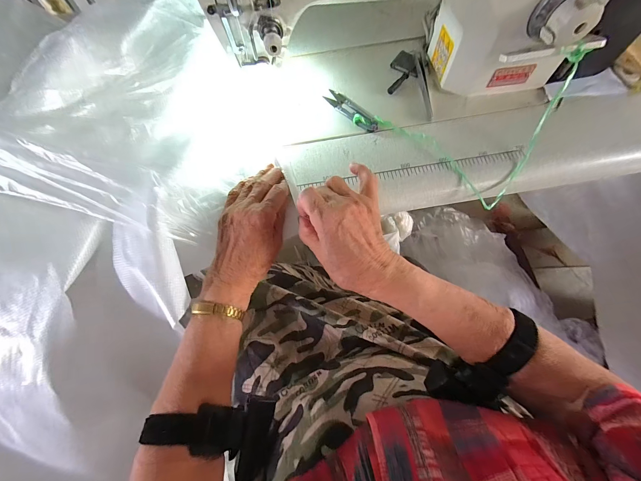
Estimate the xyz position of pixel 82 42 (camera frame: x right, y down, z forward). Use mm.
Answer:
(-265, -221, 316)

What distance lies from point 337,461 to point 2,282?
0.37 meters

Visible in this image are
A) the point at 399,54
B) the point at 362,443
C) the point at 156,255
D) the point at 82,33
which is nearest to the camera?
the point at 362,443

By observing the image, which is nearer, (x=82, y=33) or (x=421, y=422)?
(x=421, y=422)

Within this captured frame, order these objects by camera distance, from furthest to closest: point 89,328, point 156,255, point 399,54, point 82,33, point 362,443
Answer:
point 399,54, point 89,328, point 82,33, point 156,255, point 362,443

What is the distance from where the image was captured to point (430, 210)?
0.88 meters

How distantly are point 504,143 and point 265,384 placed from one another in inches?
18.34

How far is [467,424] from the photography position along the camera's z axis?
0.778ft

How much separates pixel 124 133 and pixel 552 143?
532mm

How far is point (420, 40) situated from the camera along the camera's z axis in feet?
1.44

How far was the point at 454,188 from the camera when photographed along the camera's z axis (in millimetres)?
354

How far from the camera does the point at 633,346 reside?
541 millimetres

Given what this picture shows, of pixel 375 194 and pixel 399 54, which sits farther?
pixel 399 54

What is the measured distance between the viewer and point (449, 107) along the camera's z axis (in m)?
0.39

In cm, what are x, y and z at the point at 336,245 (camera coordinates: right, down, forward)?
(1.5, 0.5, 26.6)

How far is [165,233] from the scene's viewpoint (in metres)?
0.29

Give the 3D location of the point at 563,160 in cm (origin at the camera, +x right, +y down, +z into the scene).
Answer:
(31.1, -10.2, 36.2)

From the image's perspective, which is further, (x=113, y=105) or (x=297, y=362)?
(x=297, y=362)

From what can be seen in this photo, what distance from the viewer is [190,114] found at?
14.28 inches

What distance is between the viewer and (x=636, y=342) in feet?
1.76

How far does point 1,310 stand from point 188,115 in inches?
11.39

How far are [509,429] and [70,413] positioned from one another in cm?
47.0

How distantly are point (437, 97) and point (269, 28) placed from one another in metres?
0.24
